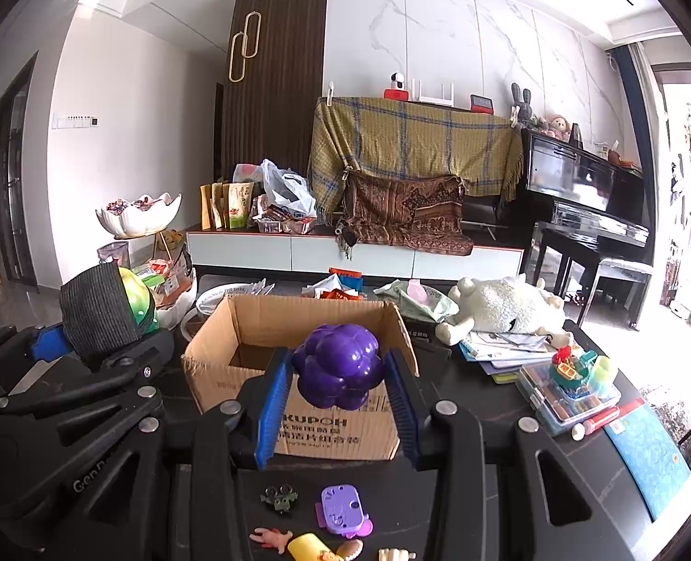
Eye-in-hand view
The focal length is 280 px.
Which is nearest the camera out of pixel (167, 80) and pixel (374, 213)?
Pixel (374, 213)
Is the camera more than 1.6 feet away from pixel (324, 477)? True or false?
False
Give the depth of pixel (190, 93) relative to the camera.
Approx. 8.3 feet
which one is more distant pixel (432, 144) or pixel (132, 434)
Pixel (432, 144)
If I'm looking through this camera, how far away is pixel (407, 62)?
Approx. 4.5 feet
Checking: how far is pixel (407, 62) from pixel (432, 144)?
Approx. 2.1 feet
